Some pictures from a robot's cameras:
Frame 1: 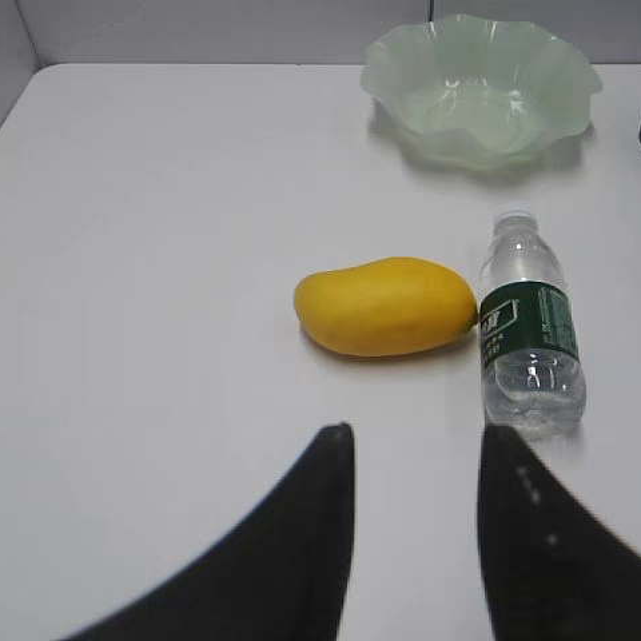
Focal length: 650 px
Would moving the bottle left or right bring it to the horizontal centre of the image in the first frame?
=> Left
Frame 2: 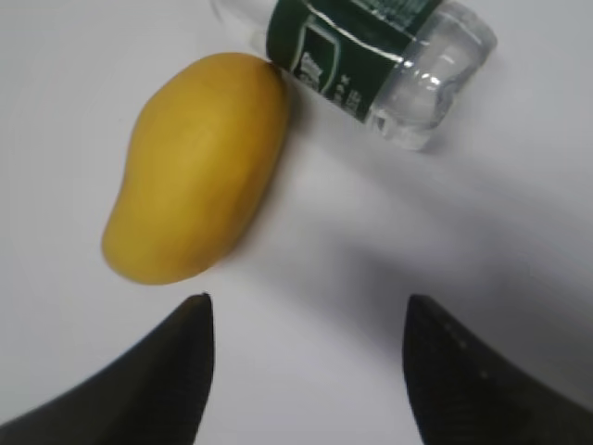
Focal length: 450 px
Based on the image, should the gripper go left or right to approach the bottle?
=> Right
